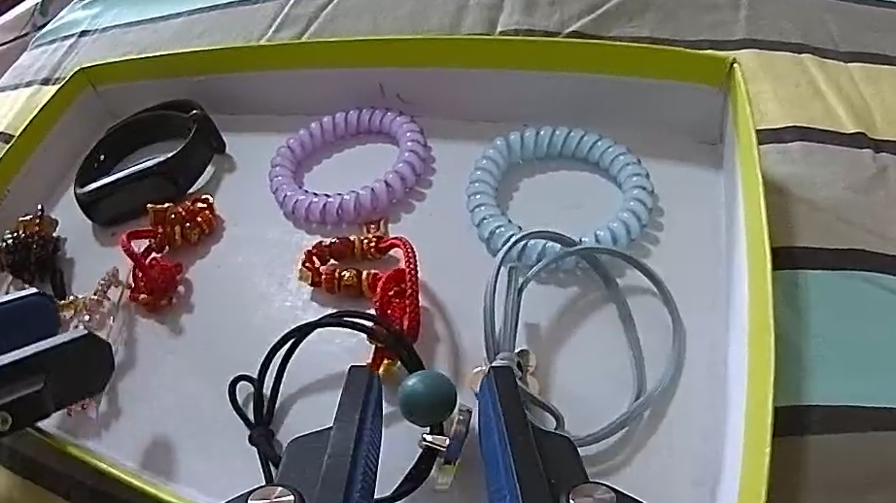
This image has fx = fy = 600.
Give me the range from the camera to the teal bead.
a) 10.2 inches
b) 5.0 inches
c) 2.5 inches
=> b) 5.0 inches
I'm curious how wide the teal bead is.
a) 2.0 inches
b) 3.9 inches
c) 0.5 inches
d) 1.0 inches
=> c) 0.5 inches
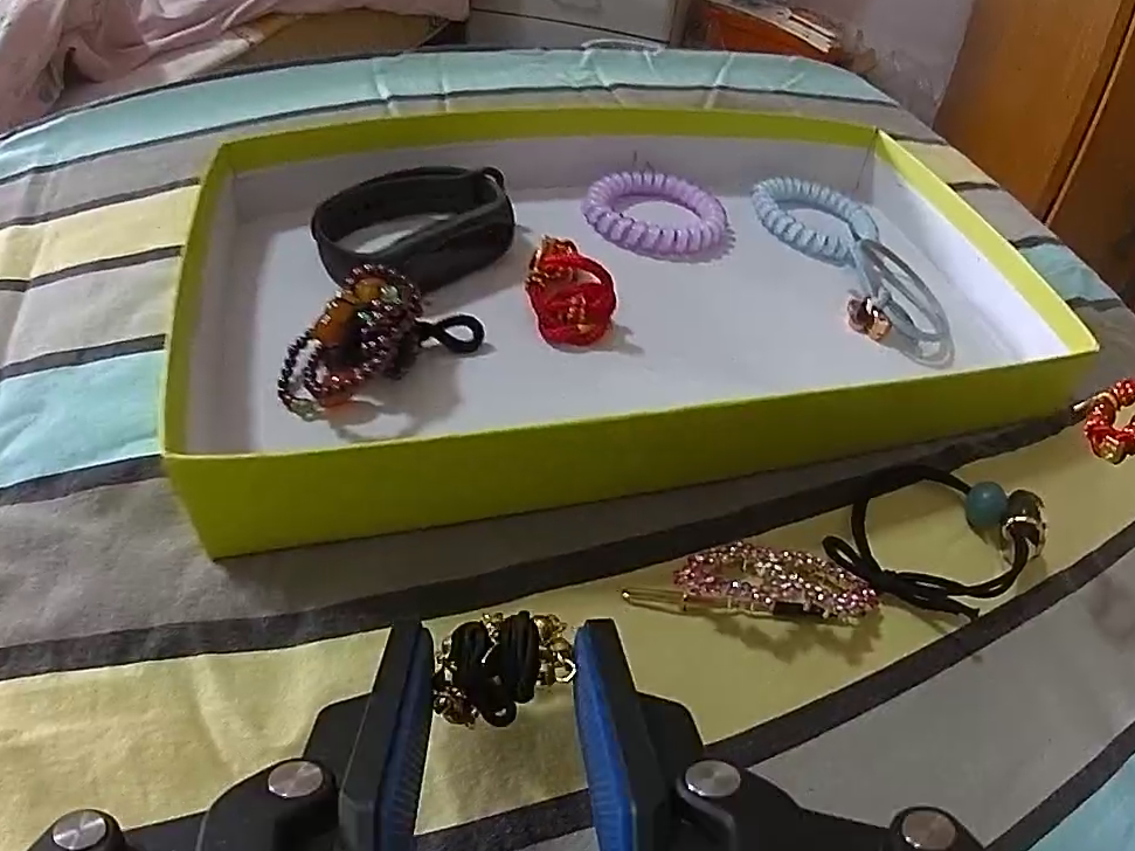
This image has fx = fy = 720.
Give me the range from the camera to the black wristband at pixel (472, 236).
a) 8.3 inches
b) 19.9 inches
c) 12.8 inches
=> a) 8.3 inches
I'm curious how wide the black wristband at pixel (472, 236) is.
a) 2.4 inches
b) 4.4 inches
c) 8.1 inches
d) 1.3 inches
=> a) 2.4 inches
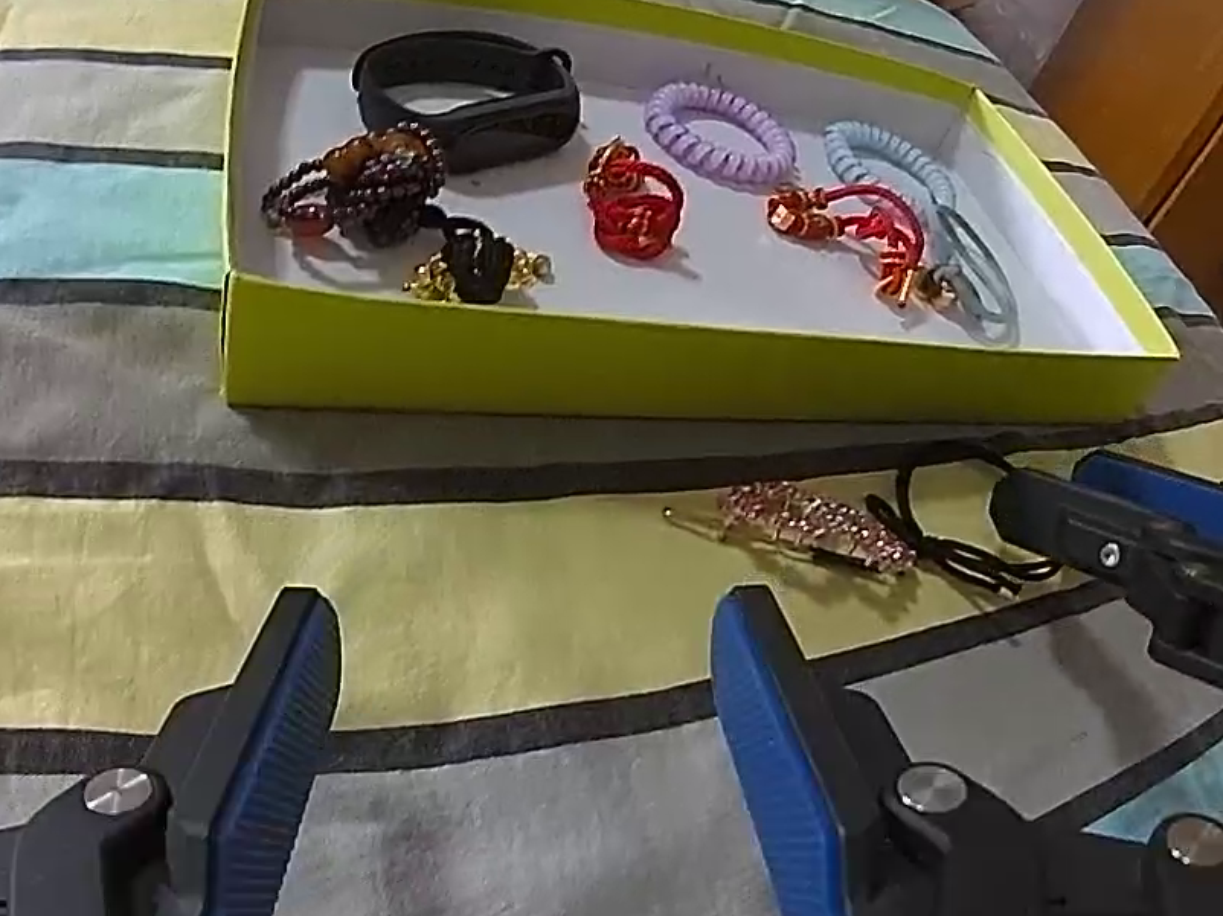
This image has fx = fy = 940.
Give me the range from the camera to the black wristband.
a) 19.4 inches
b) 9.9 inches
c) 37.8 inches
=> b) 9.9 inches
